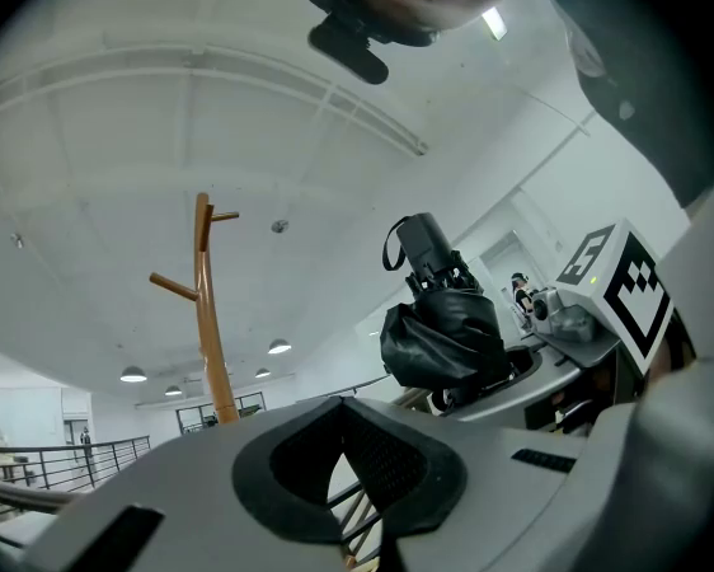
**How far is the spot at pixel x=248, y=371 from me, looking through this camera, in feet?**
It's roughly 17.8 ft from the lens.

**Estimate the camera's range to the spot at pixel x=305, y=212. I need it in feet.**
About 9.0 ft from the camera.

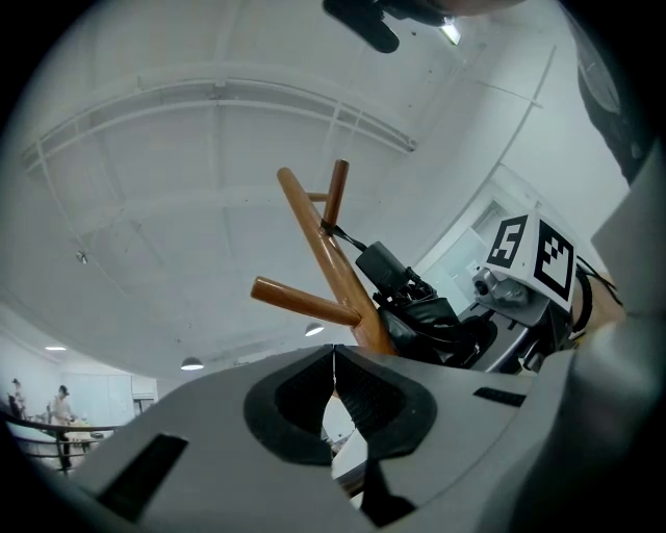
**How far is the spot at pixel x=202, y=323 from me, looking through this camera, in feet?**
It's roughly 10.9 ft from the lens.

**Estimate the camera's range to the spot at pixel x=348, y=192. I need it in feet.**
About 8.3 ft from the camera.

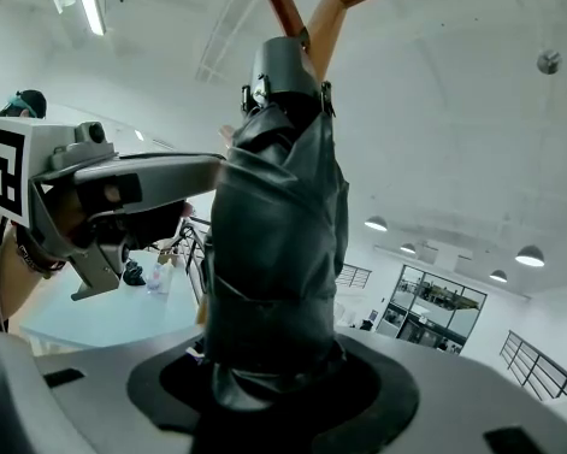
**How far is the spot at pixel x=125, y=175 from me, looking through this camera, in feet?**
It's roughly 0.3 ft from the lens.

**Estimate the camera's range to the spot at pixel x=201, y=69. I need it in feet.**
About 7.2 ft from the camera.

